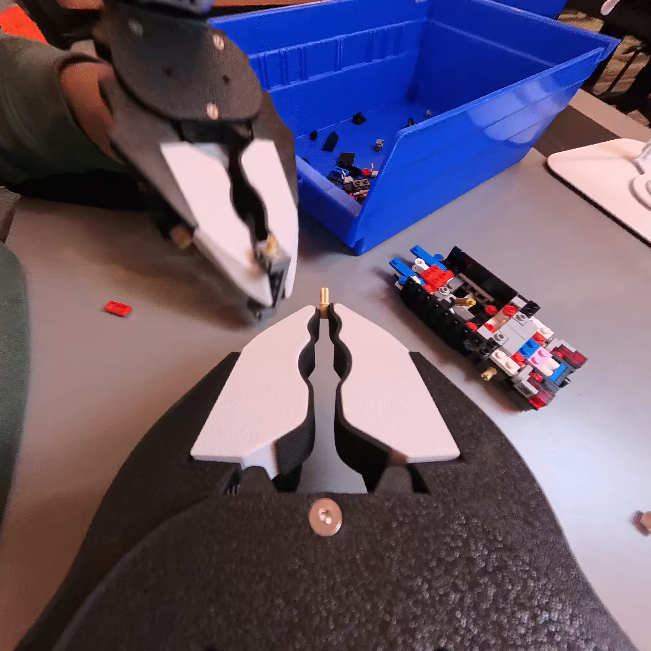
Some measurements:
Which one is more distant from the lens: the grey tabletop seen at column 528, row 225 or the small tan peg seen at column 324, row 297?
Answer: the grey tabletop
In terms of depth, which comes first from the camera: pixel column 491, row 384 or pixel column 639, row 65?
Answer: pixel column 491, row 384
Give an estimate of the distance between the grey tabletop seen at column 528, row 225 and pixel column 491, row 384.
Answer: approximately 18.0 cm
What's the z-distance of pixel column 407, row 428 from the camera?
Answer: approximately 7.0 cm
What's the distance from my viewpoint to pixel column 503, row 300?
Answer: approximately 19.7 cm
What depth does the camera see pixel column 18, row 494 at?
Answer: approximately 14.0 cm
